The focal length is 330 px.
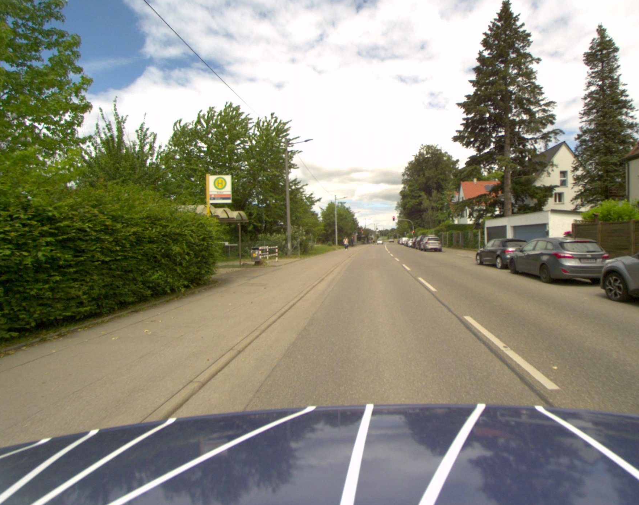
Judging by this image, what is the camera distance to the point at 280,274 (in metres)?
14.9

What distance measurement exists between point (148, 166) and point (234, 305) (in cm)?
1189

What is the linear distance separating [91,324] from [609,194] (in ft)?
110

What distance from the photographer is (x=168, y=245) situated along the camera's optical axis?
8.64m

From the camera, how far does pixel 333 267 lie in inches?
694

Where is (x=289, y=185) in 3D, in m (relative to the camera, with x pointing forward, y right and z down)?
(25.38, -1.97, -5.06)

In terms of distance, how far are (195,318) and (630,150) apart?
110 ft

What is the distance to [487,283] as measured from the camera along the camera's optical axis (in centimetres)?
1089

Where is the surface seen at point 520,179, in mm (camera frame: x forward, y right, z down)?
(30390, 20605, -7397)

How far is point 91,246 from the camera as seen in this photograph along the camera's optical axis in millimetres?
6523

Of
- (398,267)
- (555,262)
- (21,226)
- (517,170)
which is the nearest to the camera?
(21,226)

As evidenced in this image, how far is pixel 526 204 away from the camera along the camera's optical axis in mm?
31713

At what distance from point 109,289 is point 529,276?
39.0 ft

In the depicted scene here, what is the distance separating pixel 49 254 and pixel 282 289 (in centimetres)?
583

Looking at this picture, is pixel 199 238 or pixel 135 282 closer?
pixel 135 282

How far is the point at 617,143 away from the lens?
24.1 m

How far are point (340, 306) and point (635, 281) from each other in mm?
6483

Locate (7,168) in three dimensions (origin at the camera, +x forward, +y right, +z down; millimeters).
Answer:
(6297, -5017, -1400)

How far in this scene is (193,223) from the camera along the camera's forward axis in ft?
33.6

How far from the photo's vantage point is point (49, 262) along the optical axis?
586 cm

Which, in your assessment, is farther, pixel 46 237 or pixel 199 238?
pixel 199 238

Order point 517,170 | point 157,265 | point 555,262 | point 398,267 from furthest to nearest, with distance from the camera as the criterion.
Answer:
point 517,170
point 398,267
point 555,262
point 157,265

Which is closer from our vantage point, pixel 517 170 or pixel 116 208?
pixel 116 208
